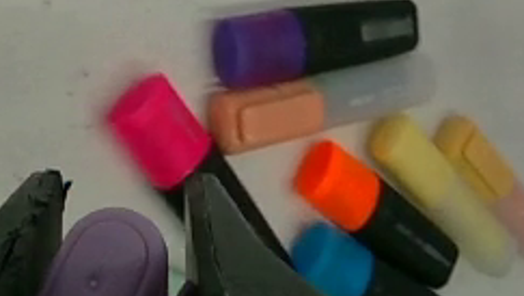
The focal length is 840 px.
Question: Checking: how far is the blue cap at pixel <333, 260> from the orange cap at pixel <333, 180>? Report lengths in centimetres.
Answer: 3.2 cm.

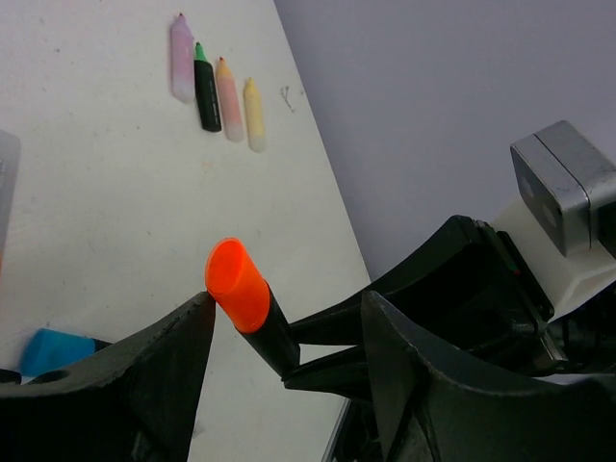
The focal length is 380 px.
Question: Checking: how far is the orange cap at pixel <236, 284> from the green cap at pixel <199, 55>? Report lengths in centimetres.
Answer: 35.4 cm.

